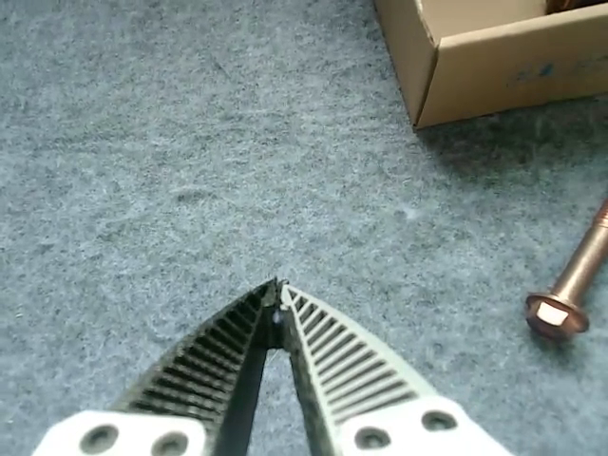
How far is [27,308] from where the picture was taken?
0.18 metres

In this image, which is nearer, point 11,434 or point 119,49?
point 11,434

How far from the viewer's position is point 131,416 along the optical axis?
0.251ft

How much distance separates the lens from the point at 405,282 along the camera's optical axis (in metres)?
0.17

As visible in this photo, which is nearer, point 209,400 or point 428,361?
point 209,400

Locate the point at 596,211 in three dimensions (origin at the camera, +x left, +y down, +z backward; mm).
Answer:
(-114, -7, -167)

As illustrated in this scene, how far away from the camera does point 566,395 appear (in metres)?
0.15

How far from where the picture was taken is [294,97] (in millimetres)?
200

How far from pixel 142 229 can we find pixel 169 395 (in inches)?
4.53

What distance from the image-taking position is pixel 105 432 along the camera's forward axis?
0.07 meters

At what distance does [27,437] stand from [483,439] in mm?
171

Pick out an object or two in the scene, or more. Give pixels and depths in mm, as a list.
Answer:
- bolt (570, 285): 150 mm
- box (495, 57): 147 mm

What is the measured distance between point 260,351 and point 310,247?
0.229 feet

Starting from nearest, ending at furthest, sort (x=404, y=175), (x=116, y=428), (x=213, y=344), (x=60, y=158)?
(x=116, y=428) < (x=213, y=344) < (x=404, y=175) < (x=60, y=158)

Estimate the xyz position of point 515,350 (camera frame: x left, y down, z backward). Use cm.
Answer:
(-7.6, 4.4, -15.5)

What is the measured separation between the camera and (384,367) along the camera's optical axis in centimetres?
9.3

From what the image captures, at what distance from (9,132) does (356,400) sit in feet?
0.71

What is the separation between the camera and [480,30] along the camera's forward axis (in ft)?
0.45
